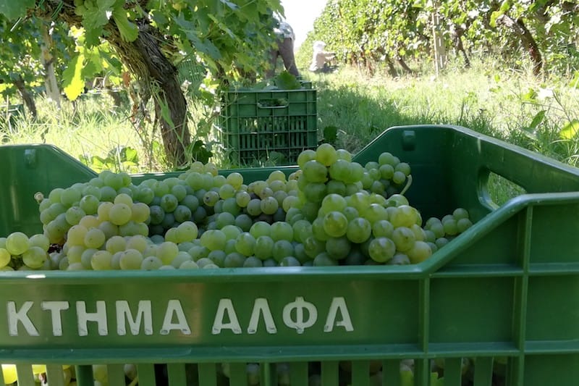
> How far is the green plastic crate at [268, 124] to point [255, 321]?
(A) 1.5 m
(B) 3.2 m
A
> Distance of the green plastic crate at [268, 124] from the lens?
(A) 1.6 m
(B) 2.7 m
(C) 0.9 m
B
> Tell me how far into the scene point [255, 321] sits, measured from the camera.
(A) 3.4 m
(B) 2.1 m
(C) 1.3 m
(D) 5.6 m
C
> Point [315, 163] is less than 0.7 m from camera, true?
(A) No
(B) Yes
A
